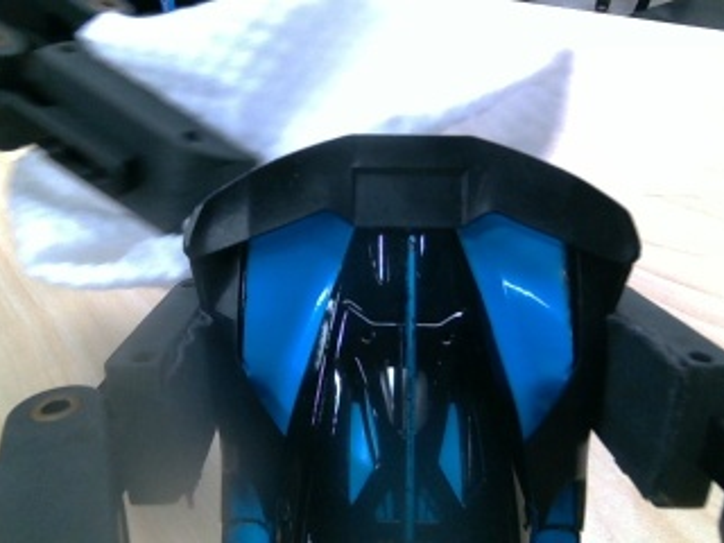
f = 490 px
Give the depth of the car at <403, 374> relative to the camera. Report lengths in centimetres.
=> 7.4
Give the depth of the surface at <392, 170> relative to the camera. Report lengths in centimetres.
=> 7.0
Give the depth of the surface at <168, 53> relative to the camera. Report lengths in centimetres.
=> 8.8
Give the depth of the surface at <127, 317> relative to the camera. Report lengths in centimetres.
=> 25.1
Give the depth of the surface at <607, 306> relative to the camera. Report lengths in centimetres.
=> 7.6
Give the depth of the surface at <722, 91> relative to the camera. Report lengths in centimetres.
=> 30.3
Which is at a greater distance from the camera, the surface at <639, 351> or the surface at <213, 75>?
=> surface at <213, 75>
